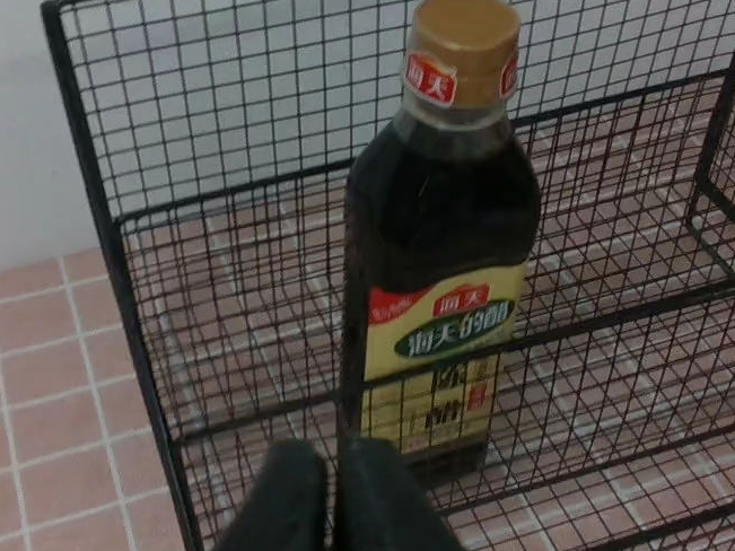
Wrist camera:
Measured from the camera, the point at [676, 108] is 72.9 centimetres away.
The depth of the point at [29, 304] is 60.0 centimetres.
The straight-line distance between the point at [677, 496] and the point at [98, 75] is 36.7 centimetres.
The z-distance from the camera to the point at [31, 216] is 59.3 centimetres.
The estimated depth of the point at [98, 75] from the camera is 53.5 centimetres.
The segment joining the point at [29, 304] and the point at [31, 216] has a length of 5.3 centimetres.
The distance of the point at [471, 337] from the point at [221, 396] is about 20.5 centimetres.
Comparing the point at [471, 337] and the point at [677, 496], the more distant object is the point at [677, 496].
